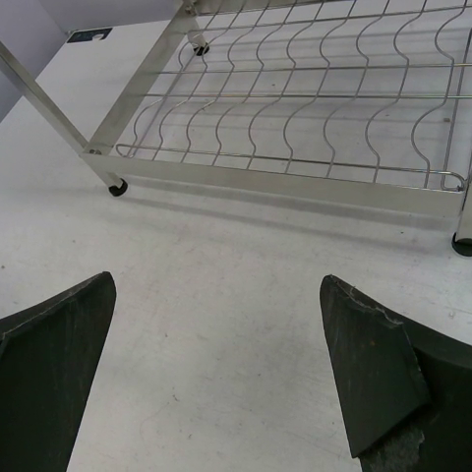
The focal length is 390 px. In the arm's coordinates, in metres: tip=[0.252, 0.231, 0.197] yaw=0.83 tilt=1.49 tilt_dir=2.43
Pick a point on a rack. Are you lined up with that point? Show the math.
Rack: pixel (344, 100)
Where the gripper would land if lowered straight down: (307, 391)
Gap right in the picture ~ 0.076 m
Gap up in the picture ~ 0.298 m
Picture right, in the arm's axes = (cos(yaw), sin(yaw)) = (cos(0.83), sin(0.83)) = (0.675, 0.738)
Picture up, in the arm's axes = (-sin(yaw), cos(yaw)) = (-0.738, 0.675)
Move = gap right * picture right + gap up * picture up = 0.076 * (0.675, 0.738) + 0.298 * (-0.738, 0.675) = (-0.169, 0.257) m
Target = tip + move = (0.252, 0.231) + (-0.169, 0.257) = (0.083, 0.488) m
Distance to move = sqrt((-0.169)**2 + 0.257**2) = 0.308 m
Lined up (within 0.02 m)? 0.308 >= 0.02, so no
